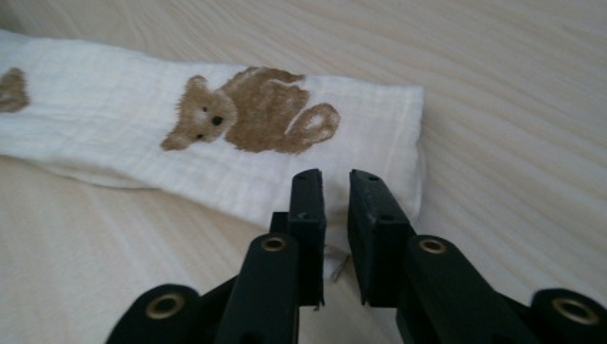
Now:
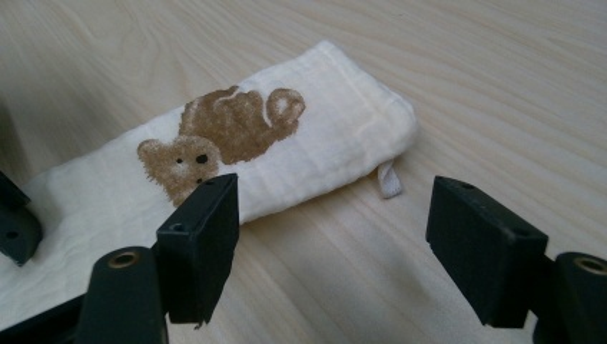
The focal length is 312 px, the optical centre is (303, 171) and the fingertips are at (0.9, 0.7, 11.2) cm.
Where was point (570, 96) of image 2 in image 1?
[583, 93]
